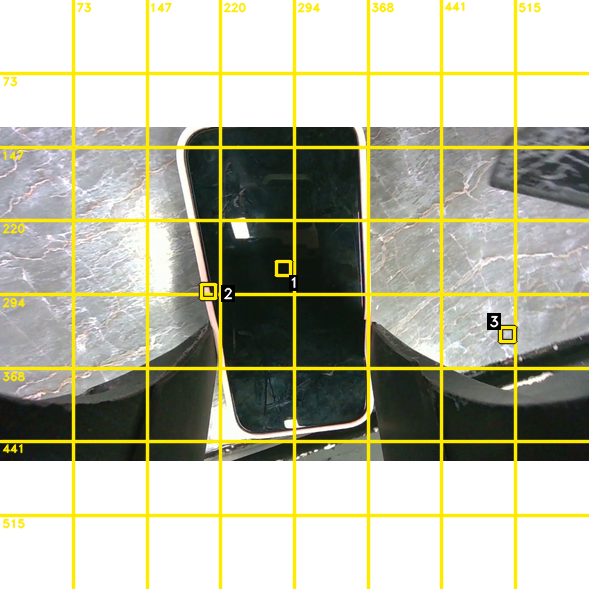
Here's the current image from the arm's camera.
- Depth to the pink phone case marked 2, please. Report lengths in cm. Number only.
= 13.3
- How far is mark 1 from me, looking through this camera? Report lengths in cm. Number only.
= 13.4
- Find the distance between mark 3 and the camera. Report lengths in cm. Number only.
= 19.6
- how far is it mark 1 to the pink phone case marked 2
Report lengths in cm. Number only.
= 3.5
